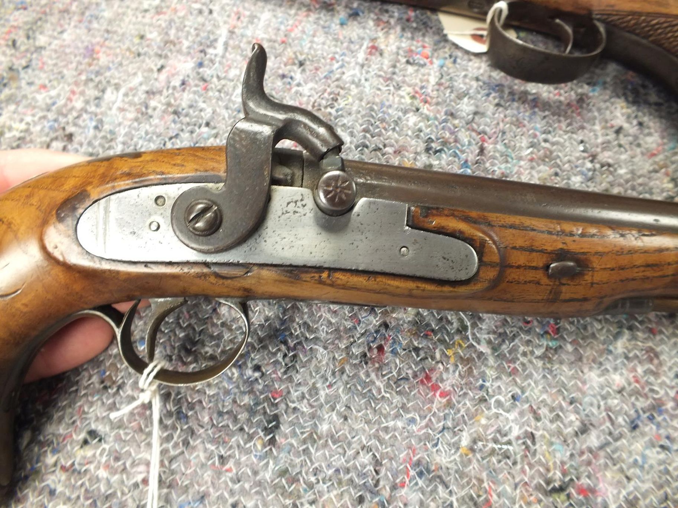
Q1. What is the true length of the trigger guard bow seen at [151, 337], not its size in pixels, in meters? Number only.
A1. 0.041

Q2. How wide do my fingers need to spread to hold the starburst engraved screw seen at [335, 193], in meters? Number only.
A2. 0.012

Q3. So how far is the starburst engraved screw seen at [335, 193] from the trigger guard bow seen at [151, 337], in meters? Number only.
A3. 0.084

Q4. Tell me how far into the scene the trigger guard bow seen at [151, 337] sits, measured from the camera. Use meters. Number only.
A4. 0.223

